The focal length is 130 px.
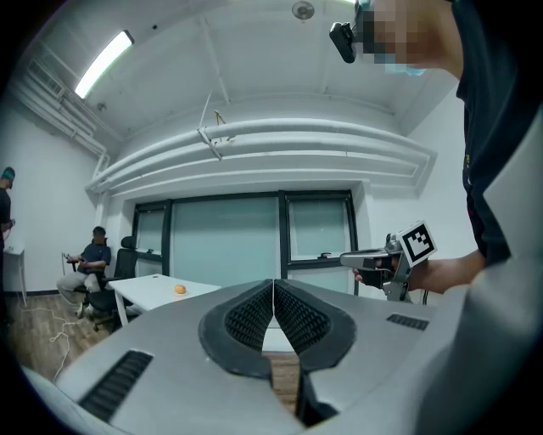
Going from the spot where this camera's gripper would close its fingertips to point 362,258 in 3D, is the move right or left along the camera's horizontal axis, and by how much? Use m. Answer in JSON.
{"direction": "right", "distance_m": 0.179}

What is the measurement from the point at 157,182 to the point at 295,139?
6.311 feet

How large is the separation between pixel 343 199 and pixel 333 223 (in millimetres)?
350

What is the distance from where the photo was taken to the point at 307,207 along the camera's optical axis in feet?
5.262

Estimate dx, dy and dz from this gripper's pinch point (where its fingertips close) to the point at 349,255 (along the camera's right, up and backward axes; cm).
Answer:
(16.1, -3.1, -14.3)

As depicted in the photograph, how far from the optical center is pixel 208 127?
86.9 cm

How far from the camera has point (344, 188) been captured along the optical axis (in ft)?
4.891

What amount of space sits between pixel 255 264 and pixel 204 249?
0.737 metres

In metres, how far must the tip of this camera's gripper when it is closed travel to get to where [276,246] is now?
1.464

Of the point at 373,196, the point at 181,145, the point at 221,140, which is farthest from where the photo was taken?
the point at 373,196

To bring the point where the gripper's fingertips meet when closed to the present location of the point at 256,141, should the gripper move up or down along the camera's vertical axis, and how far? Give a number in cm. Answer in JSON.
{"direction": "up", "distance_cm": 72.9}

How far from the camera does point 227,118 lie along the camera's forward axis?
4.827ft

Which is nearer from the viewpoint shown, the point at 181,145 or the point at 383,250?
the point at 383,250

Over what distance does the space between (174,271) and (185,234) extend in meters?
0.594

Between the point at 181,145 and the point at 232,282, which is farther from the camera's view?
the point at 232,282

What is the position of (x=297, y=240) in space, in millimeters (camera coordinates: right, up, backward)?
(306, -294, -1545)

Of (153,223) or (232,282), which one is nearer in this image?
(232,282)

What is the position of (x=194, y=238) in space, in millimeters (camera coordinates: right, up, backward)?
(-1086, -297, -1614)

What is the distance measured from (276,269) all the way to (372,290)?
1.145 meters

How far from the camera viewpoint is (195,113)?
1526mm

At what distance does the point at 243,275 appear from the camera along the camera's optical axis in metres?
1.496

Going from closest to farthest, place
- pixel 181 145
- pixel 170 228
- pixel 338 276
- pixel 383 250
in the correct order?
1. pixel 383 250
2. pixel 181 145
3. pixel 338 276
4. pixel 170 228

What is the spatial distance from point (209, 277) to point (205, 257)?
27.8 centimetres

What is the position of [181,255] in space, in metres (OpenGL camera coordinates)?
(-1.322, -0.554, -1.582)

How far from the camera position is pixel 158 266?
5.120 feet

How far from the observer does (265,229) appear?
158.3 centimetres

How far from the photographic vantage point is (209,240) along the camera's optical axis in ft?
5.242
